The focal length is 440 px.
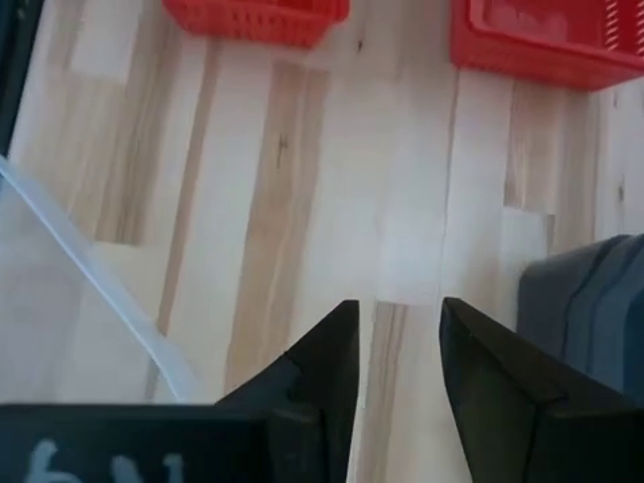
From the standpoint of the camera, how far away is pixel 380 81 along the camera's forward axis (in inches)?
12.38

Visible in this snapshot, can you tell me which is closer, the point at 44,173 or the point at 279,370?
the point at 279,370

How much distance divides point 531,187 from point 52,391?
13.75 inches

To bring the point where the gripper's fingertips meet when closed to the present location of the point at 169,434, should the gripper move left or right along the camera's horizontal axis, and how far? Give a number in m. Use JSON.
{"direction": "left", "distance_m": 0.031}

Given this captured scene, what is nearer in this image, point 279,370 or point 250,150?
point 279,370

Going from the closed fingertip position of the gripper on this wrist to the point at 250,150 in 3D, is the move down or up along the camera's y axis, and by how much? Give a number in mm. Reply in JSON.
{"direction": "up", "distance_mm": 80}

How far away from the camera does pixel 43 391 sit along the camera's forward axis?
26.6 centimetres

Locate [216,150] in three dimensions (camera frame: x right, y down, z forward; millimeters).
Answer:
(-69, -60, 294)

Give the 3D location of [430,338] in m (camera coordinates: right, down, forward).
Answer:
(0.076, 0.068, 0.298)

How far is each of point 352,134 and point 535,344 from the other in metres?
0.189

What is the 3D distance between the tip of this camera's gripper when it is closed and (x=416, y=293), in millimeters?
199

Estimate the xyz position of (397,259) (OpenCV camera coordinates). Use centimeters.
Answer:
(5.4, 1.3, 30.2)

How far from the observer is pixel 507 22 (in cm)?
33.2

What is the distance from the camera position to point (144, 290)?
0.279m

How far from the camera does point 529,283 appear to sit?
29.3 centimetres

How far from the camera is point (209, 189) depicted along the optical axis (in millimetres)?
291

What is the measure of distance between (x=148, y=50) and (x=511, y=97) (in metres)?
0.265

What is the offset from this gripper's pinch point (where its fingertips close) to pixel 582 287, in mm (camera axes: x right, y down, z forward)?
(130, 7, 128)

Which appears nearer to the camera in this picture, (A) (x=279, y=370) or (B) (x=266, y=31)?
(A) (x=279, y=370)

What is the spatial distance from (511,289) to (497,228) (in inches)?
1.81

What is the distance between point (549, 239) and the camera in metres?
0.319

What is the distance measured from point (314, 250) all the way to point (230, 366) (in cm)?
9.2

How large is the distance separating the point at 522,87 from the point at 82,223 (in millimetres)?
328

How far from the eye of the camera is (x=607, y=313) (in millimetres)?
215

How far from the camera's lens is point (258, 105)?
0.301 meters
